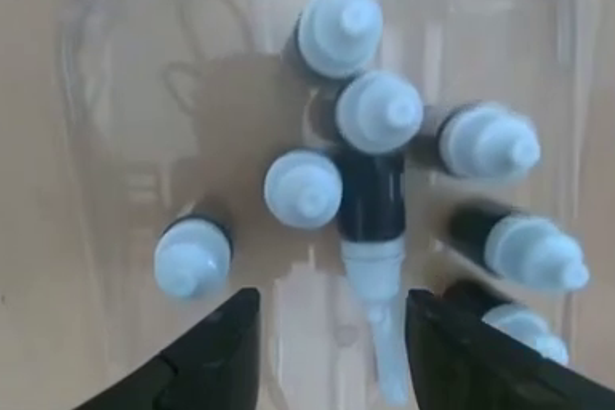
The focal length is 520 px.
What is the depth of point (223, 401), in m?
0.07
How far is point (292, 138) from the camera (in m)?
0.15
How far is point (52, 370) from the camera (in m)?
0.16
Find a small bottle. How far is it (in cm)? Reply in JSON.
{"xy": [506, 239], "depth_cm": 12.7}
